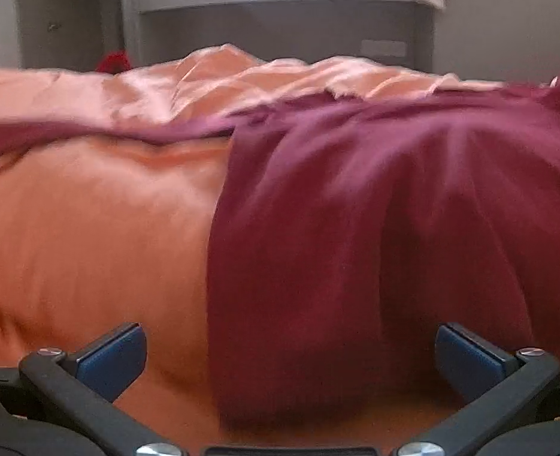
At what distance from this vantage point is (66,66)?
2.16 meters

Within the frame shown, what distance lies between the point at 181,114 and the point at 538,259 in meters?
0.56

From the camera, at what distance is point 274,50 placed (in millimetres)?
2389

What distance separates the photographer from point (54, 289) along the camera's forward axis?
9.93 inches

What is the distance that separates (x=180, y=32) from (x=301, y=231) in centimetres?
247.1

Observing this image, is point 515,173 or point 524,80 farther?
point 524,80

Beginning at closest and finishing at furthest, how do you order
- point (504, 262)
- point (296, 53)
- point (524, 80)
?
1. point (504, 262)
2. point (524, 80)
3. point (296, 53)

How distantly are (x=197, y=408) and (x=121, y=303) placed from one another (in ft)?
0.24

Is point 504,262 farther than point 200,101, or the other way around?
point 200,101

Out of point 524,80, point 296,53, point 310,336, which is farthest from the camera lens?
point 296,53

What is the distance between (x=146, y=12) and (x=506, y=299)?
2.17 meters

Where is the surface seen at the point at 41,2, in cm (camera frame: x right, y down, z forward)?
(-123.1, -113.7, 184.4)

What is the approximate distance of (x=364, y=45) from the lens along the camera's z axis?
2.33 m

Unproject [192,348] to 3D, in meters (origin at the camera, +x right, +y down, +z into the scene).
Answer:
(-0.046, 0.062, 0.225)

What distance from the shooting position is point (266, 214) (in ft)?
0.76

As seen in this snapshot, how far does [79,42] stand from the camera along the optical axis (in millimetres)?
2218

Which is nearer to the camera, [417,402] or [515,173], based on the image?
[417,402]

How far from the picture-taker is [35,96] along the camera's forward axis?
0.80 metres

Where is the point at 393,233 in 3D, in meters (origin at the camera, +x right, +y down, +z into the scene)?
(0.058, 0.003, 0.225)

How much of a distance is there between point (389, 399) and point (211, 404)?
9.0 cm

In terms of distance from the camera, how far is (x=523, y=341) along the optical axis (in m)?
0.21

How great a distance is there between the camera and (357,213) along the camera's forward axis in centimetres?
22.4

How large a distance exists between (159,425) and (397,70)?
0.82m
